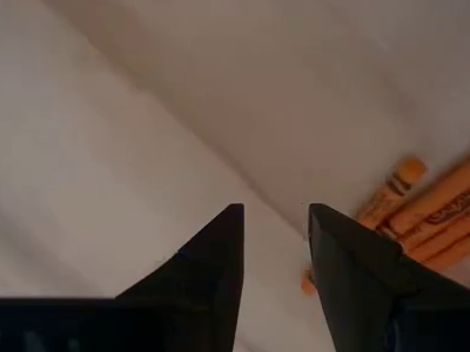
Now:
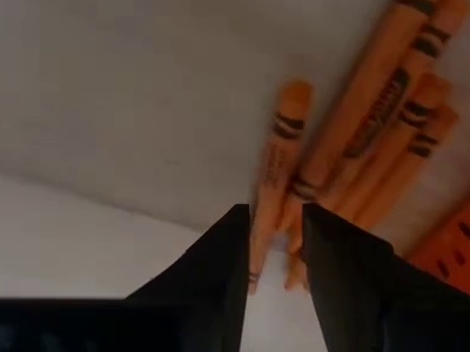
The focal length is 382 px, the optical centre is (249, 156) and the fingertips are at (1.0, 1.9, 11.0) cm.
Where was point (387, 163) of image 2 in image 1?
[451, 238]
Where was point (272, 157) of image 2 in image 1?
[378, 202]
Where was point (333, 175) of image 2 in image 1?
[412, 231]
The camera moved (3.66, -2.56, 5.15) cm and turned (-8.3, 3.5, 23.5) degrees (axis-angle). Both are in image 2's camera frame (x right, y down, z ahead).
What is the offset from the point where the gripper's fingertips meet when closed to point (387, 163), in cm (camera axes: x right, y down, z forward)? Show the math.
In image 1: (451, 238)
Lens distortion: small
With the camera's turn undone = (451, 238) rotated by (8.3, -3.5, -23.5) degrees = (426, 102)
Parallax in y = 102 − 163 = -61 px
Pixels from centre = 102 − 156 = -54 px
Depth = (focal length × move down − pixels from centre × move ahead) ÷ parallax = (382 × (-2.56) − (-54) × 5.15) ÷ (-61) = (-977.92 − (-278.1)) ÷ (-61) = -699.82 ÷ (-61) = 11.5 cm
Right of the camera = (x − centre x) × depth ÷ focal length = (387 − 249) × 11.5 ÷ 382 = 4.2 cm
Down from the camera = (y − centre y) × depth ÷ focal length = (163 − 156) × 11.5 ÷ 382 = 0.2 cm
Offset = (right, down, depth) − fingertips = (4.2, 0.2, 11.5) − (1.0, 1.9, 11.0) = (3.2, -1.7, 0.5) cm
Between the fingers? maybe
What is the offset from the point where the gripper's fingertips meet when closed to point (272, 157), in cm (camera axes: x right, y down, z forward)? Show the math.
In image 1: (378, 202)
Lens distortion: small
With the camera's turn undone = (378, 202) rotated by (8.3, -3.5, -23.5) degrees = (350, 98)
Parallax in x = 350 − 272 = 78 px
Pixels from centre = 350 − 249 = 101 px
Depth = (focal length × move right − pixels from centre × move ahead) ÷ parallax = (382 × 3.66 − 101 × 5.15) ÷ 78 = (1398.12 − 520.15) ÷ 78 = 877.97 ÷ 78 = 11.3 cm
Right of the camera = (x − centre x) × depth ÷ focal length = (272 − 249) × 11.3 ÷ 382 = 0.7 cm
Down from the camera = (y − centre y) × depth ÷ focal length = (157 − 156) × 11.3 ÷ 382 = 0.0 cm
Offset = (right, down, depth) − fingertips = (0.7, 0.0, 11.3) − (1.0, 1.9, 11.0) = (-0.3, -1.9, 0.3) cm
Between the fingers? maybe
